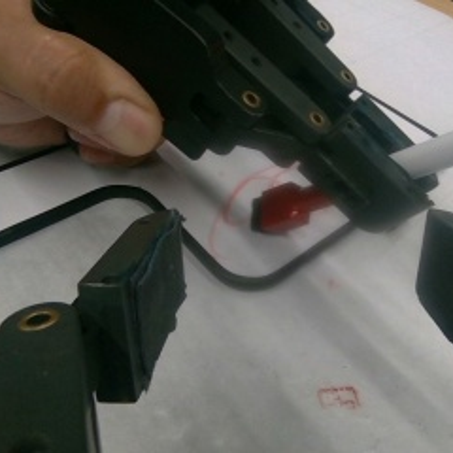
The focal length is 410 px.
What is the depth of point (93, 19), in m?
0.104
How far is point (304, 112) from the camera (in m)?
0.116
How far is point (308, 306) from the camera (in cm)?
16.2
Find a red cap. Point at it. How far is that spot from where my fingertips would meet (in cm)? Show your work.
Where the fingertips would meet: pixel (301, 250), depth ≈ 11.2 cm
Red cap: pixel (289, 206), depth ≈ 16.3 cm
Ahead = object depth - fingertip depth = 16.3 - 11.2 = 5.1 cm
Right of the fingertips ≈ -0.1 cm
Down from the fingertips ≈ -1.4 cm
Total distance = √(ahead² + right² + down²) = √(5.1² + (-0.1)² + (-1.4)²) = 5.3 cm
